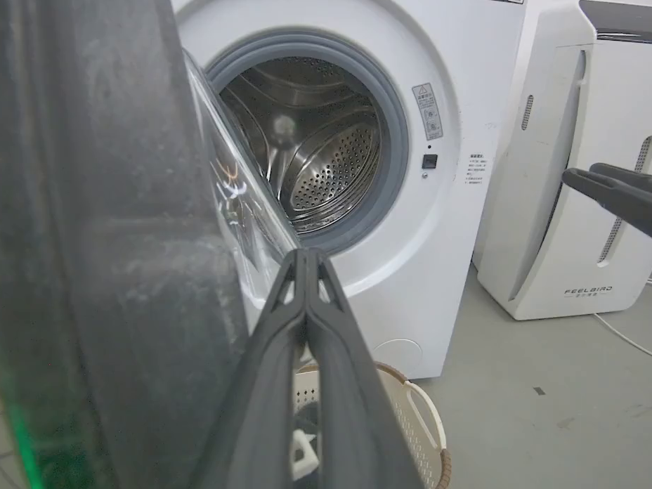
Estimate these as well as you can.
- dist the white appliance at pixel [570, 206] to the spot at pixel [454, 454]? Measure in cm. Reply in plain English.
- A string stretched from the white appliance at pixel [570, 206] to the spot at pixel [454, 454] would measure 57.8 cm.
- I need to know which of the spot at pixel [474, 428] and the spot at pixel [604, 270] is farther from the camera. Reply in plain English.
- Of the spot at pixel [474, 428] and the spot at pixel [604, 270], the one farther from the camera is the spot at pixel [604, 270].
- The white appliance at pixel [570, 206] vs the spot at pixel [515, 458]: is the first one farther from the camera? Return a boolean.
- True
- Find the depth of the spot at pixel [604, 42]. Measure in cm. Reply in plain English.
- The spot at pixel [604, 42] appears at a camera distance of 61.5 cm.
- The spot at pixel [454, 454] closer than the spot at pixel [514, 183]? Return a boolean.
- True
